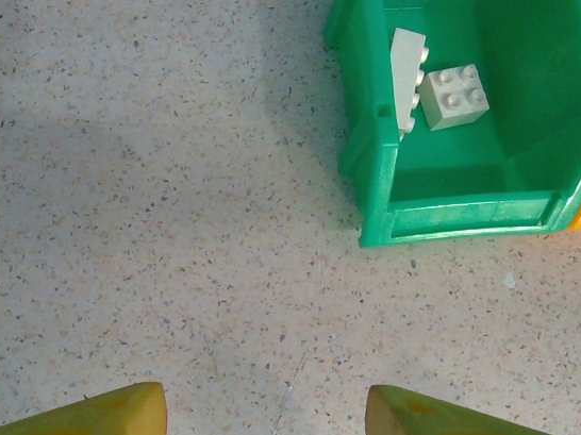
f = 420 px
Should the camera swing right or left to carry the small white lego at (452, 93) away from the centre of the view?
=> Left.
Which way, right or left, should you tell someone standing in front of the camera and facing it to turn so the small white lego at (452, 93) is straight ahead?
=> Left.
